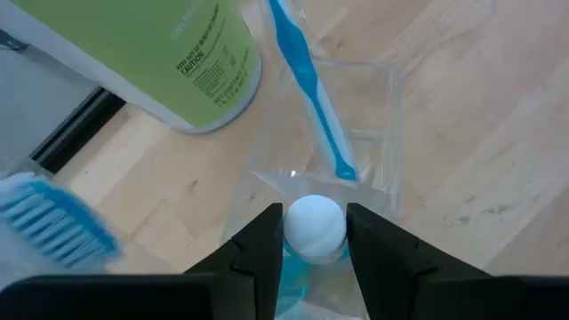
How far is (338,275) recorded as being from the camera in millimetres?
182

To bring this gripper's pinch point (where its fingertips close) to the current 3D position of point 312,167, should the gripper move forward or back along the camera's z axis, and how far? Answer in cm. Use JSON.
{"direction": "forward", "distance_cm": 9.6}

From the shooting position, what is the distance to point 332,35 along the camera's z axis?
9.02 inches

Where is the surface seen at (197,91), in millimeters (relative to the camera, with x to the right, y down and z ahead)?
(-58, -47, 188)

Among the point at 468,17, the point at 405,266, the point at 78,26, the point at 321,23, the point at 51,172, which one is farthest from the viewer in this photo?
the point at 51,172

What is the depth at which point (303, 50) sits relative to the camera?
0.398ft

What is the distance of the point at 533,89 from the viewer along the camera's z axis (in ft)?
0.576

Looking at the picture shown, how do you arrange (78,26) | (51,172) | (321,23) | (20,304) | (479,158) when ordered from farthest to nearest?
(51,172) > (321,23) > (479,158) > (78,26) > (20,304)

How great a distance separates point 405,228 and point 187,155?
0.580 ft

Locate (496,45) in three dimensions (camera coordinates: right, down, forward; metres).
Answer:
(0.139, -0.078, 0.189)

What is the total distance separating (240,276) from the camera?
0.177 feet

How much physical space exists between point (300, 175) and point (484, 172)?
0.375ft

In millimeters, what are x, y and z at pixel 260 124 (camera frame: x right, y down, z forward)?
(-21, -30, 228)

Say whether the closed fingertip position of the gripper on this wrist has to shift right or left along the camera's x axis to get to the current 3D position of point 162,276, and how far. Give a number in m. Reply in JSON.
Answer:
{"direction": "left", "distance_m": 0.026}

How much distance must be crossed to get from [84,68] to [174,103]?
52mm

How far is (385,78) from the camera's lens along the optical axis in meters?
0.206

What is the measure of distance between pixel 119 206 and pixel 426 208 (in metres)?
0.244

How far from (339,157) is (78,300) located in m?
0.140

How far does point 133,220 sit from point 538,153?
29.1 centimetres

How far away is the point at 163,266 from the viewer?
0.223 meters

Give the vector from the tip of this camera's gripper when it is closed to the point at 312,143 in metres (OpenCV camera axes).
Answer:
(0.009, -0.033, 0.101)

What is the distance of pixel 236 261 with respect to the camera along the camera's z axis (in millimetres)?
64

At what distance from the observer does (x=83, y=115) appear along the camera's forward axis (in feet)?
0.879

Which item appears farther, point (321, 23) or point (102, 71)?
point (321, 23)

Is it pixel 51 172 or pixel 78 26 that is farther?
pixel 51 172

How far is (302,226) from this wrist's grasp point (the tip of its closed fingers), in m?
0.013

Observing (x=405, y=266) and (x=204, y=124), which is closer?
(x=405, y=266)
